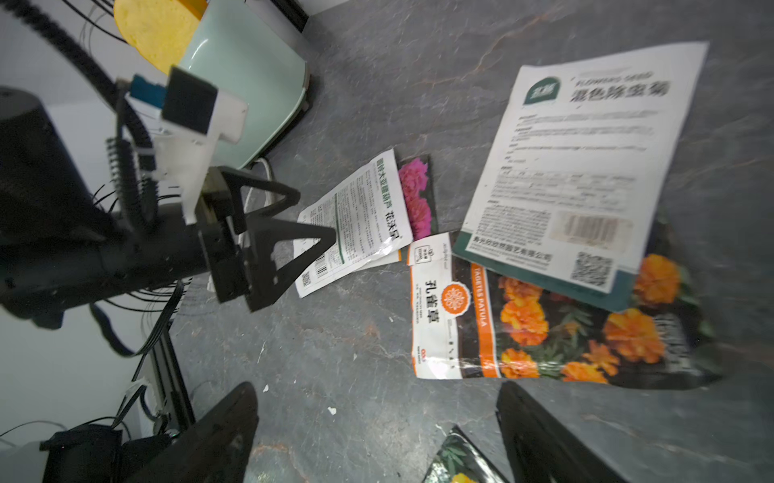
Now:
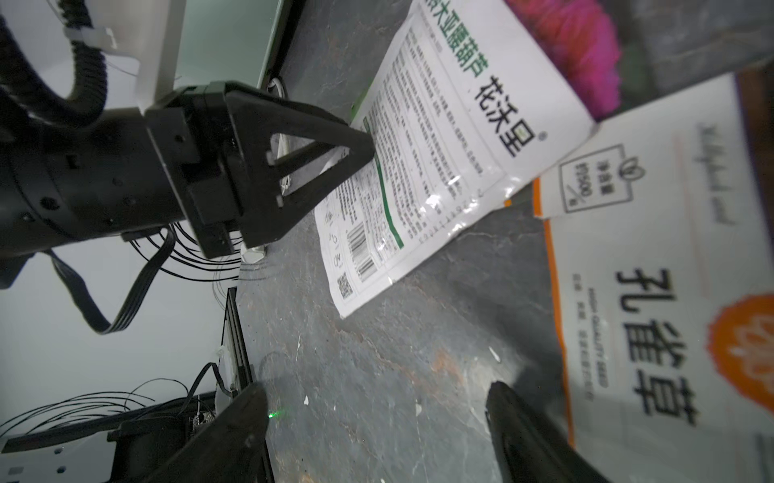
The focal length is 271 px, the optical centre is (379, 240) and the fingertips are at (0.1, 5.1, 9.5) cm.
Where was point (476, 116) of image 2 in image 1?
[384, 222]
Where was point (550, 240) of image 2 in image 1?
[411, 273]
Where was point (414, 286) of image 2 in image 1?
[358, 296]
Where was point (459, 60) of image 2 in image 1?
[383, 198]
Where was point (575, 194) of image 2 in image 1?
[418, 258]
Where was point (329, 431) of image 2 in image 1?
[288, 399]
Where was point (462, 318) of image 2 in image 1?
[379, 307]
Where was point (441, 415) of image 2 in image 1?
[366, 354]
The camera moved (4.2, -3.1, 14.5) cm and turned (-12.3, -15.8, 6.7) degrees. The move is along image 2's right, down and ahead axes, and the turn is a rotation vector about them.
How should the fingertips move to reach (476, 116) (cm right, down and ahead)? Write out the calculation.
Match in image 1: (384, 222)
Lens distortion: small, but non-square pixels can throw off triangulation
Estimated depth ≈ 10.7 cm
Right of the camera ≈ 3.8 cm
Down from the camera ≈ -4.6 cm
Offset = (right, down, depth) - fingertips = (3.8, -4.6, 10.7) - (0.1, 5.1, 9.5) = (3.7, -9.7, 1.2) cm
Would closing now pinch that exact spot? no
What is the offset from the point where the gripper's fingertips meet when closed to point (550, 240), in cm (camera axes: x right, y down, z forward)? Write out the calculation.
Match in image 1: (411, 273)
Lens distortion: small
Corrected for the turn = (411, 273) rotated by (12.3, 15.8, -6.7) degrees = (492, 206)
Shift in x = 492 - 550 = -58 px
Pixels from centre = 492 - 379 = 113 px
Depth = (focal length * move right - pixels from centre * move ahead) / shift = (271 * 4.2 - 113 * 14.5) / (-58) = (1138.2 - 1638.5) / (-58) = -500.3 / (-58) = 8.6 cm
Right of the camera = (x - centre x) * depth / focal length = (550 - 379) * 8.6 / 271 = 5.4 cm
Down from the camera = (y - centre y) * depth / focal length = (240 - 240) * 8.6 / 271 = 0.0 cm
Offset = (right, down, depth) - fingertips = (5.4, 0.0, 8.6) - (0.1, 5.1, 9.5) = (5.3, -5.1, -0.9) cm
Would closing now pinch that exact spot? no
